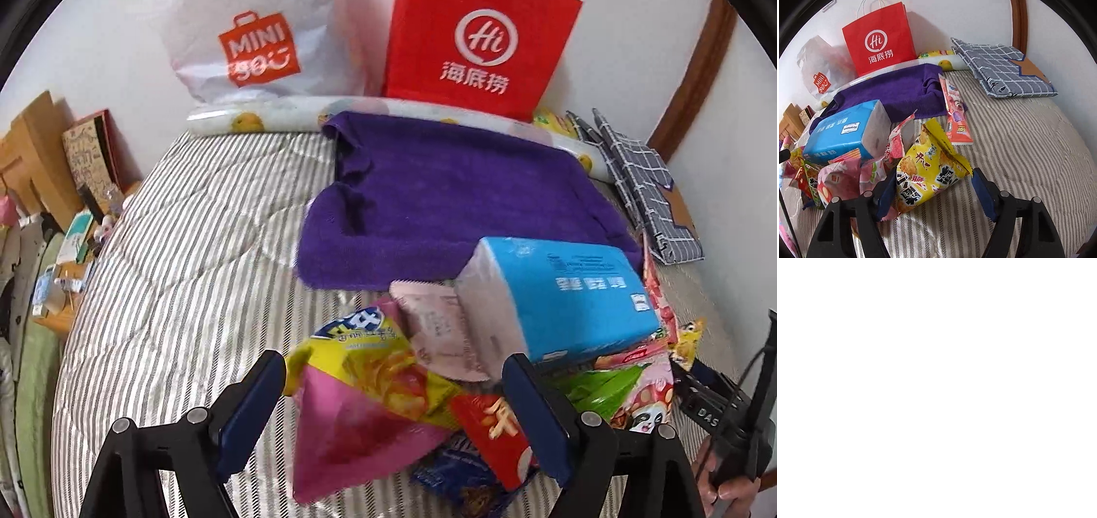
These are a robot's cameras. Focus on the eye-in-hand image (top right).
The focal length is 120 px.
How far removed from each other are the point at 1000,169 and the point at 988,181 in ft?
0.18

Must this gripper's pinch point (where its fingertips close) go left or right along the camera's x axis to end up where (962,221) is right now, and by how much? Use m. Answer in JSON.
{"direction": "right", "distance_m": 0.024}

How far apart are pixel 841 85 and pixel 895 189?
48.1cm

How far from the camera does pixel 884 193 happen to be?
71 mm

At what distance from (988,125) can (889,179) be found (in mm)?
155

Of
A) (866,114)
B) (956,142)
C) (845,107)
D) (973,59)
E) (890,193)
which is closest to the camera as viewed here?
(890,193)

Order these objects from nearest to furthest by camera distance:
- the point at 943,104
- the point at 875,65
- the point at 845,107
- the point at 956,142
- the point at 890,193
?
the point at 890,193 → the point at 956,142 → the point at 943,104 → the point at 845,107 → the point at 875,65

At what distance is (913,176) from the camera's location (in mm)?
87

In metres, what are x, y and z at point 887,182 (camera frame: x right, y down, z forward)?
(-0.037, 0.034, 0.082)

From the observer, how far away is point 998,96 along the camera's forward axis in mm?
197

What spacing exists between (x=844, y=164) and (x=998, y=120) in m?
0.21

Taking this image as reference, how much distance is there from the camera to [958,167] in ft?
0.31

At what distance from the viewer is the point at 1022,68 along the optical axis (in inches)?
10.00

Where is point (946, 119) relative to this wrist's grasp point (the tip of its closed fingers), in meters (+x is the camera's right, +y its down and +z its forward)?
(0.015, -0.066, 0.064)

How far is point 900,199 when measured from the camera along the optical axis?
3.47 inches

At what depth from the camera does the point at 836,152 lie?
0.11m

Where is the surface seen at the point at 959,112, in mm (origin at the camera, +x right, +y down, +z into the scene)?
(32, -36, 167)

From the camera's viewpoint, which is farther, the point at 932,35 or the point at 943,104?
the point at 932,35

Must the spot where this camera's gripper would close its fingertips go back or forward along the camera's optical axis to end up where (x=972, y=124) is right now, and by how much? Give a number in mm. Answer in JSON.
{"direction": "forward", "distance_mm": 49}

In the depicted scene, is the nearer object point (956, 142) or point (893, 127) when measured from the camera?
point (956, 142)

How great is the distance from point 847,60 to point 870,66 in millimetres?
150

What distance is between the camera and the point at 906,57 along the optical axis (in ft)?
1.08

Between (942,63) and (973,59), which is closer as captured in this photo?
(973,59)

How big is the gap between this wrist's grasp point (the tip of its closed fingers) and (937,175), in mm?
43

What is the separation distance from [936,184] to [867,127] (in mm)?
93

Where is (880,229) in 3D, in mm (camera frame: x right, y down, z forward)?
(-60, 99, 94)

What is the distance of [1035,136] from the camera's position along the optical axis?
148mm
